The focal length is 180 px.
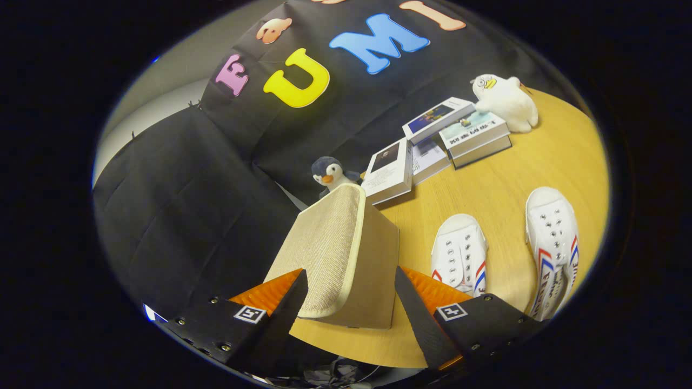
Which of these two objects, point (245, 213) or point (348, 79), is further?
point (245, 213)

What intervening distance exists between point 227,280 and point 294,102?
108.1cm

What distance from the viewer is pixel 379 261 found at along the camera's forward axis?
289 millimetres

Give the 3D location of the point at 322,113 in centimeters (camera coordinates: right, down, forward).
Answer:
(-14.0, -48.3, 74.7)

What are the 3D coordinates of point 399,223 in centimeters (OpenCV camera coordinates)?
(12.0, 6.3, 42.9)

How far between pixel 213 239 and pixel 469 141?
43.86 inches

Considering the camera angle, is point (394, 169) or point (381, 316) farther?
point (394, 169)

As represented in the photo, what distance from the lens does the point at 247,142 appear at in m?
0.943

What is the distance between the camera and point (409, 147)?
0.561 metres

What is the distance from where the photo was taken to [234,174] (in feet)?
3.010

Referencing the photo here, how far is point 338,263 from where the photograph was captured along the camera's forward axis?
20.9cm

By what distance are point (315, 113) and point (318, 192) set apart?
573 millimetres

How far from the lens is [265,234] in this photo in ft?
3.077

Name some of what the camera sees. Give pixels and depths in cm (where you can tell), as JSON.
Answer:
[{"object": "beige fabric storage box", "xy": [346, 254], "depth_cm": 22.2}, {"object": "book", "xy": [389, 170], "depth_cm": 49.8}, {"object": "round wooden desk", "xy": [519, 178]}, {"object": "small penguin plush", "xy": [330, 173], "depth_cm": 55.5}, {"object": "white duck plush", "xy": [505, 102]}]

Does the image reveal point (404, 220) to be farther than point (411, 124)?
No

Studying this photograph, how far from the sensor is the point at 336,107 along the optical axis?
2.323 ft

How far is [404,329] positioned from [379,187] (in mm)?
390

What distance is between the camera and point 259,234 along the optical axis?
91.0 cm
